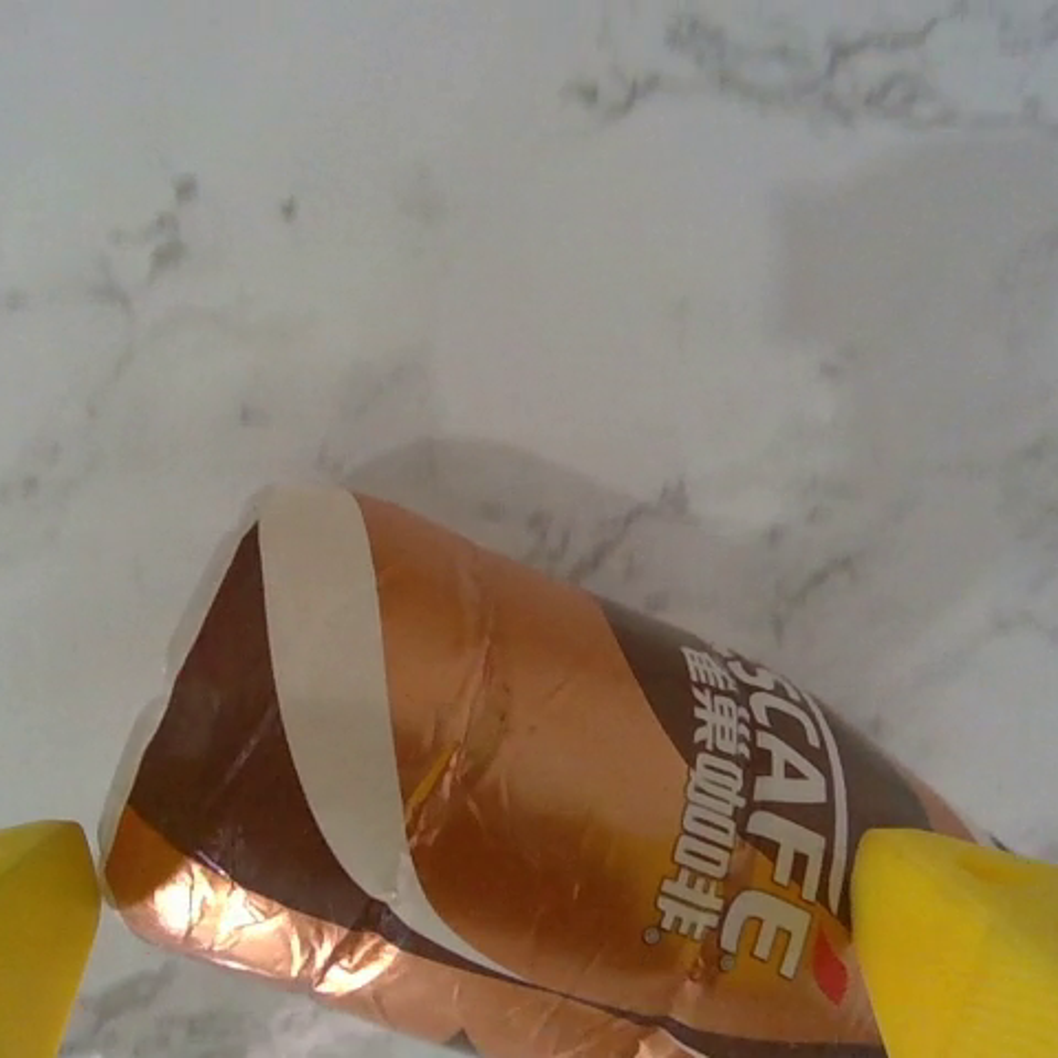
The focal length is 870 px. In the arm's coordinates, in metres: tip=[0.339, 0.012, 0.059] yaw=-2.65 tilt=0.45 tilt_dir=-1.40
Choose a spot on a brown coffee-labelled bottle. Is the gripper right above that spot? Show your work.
Brown coffee-labelled bottle: at (512, 750)
Spot straight below the gripper: (472, 871)
Offset right in the image: about 0.004 m
Offset up in the image: about 0.015 m
Image right, in the arm's axes = (cos(yaw), sin(yaw)) = (cos(-2.65), sin(-2.65)) = (-0.882, -0.472)
Image up, in the arm's axes = (-sin(yaw), cos(yaw)) = (0.472, -0.882)
Move = offset right * image right + offset up * image up = 0.004 * (-0.882, -0.472) + 0.015 * (0.472, -0.882) = (0.004, -0.015) m
New position = tip + move = (0.339, 0.012) + (0.004, -0.015) = (0.343, -0.003) m
Distance to move = sqrt(0.004^2 + (-0.015)^2) = 0.016 m
Lined up (within 0.02 m)? 0.016 < 0.02, so yes
